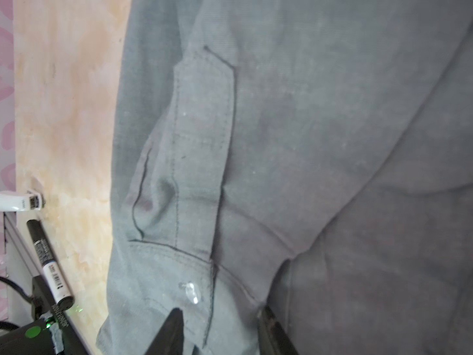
To come in line with the gripper, the black marker near (59, 289) has to travel across the image to the right.
the black marker near (59, 289) is the destination; in depth from the camera, the white button near (191, 290) goes farther
In this picture, the black marker near (59, 289) is positioned, with respect to the white button near (191, 290), to the left.
In this photo, the way the white button near (191, 290) must go, left or right, to reach the cloth near (323, 153) is right.
the depth move for the cloth near (323, 153) to reach the white button near (191, 290), relative to the camera, is farther
